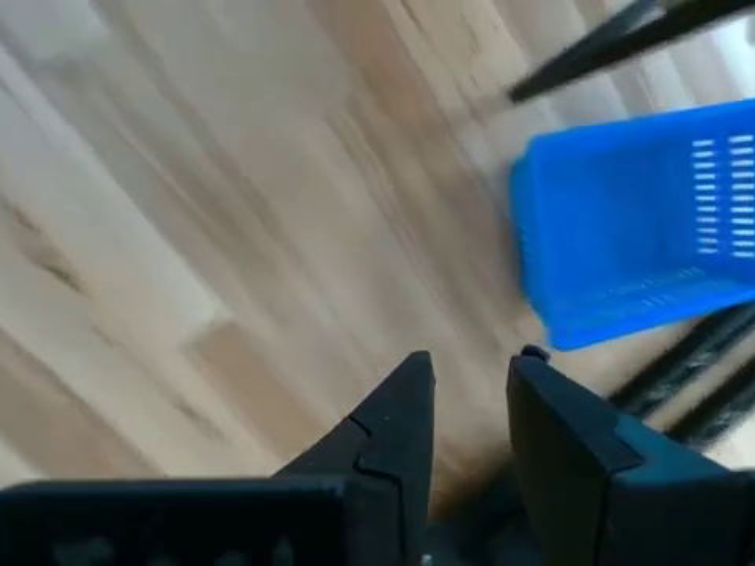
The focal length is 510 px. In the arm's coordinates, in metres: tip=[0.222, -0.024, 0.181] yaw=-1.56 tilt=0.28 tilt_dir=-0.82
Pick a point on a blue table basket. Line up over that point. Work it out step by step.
Blue table basket: pixel (651, 220)
Spot straight below the gripper: (371, 260)
Error right in the image: about 0.188 m
Error up in the image: about 0.022 m
Image right, in the arm's axes = (cos(yaw), sin(yaw)) = (cos(-1.56), sin(-1.56)) = (0.011, -1.000)
Image up, in the arm's axes = (-sin(yaw), cos(yaw)) = (1.000, 0.011)
Move = error right * image right + error up * image up = 0.188 * (0.011, -1.000) + 0.022 * (1.000, 0.011) = (0.024, -0.188) m
Goal = tip + move = (0.222, -0.024) + (0.024, -0.188) = (0.246, -0.212) m
Length of the move = sqrt(0.024^2 + (-0.188)^2) = 0.190 m
Lined up already (within 0.02 m)? 0.190 >= 0.02, so no
